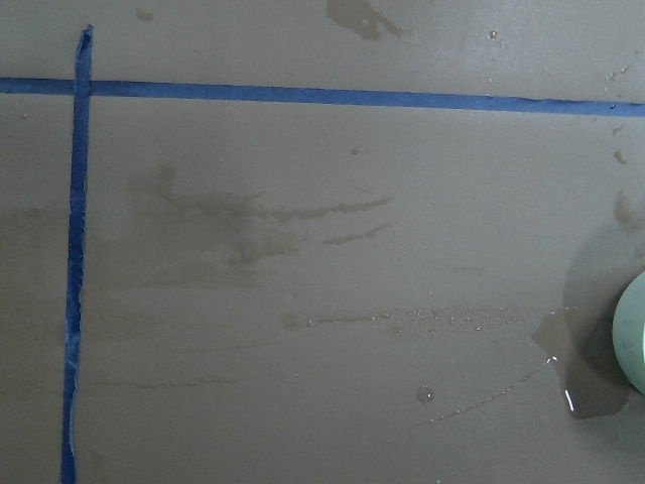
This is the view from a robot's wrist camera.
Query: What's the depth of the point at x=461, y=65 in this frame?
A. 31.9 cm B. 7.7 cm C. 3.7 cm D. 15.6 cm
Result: A.
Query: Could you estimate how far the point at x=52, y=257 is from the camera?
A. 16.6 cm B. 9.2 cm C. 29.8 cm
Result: C.
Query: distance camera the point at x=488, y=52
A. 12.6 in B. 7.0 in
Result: A.
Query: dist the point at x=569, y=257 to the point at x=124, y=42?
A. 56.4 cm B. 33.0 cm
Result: B.
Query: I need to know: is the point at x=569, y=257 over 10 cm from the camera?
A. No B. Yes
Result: B.
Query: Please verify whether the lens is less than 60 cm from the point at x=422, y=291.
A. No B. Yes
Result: B.
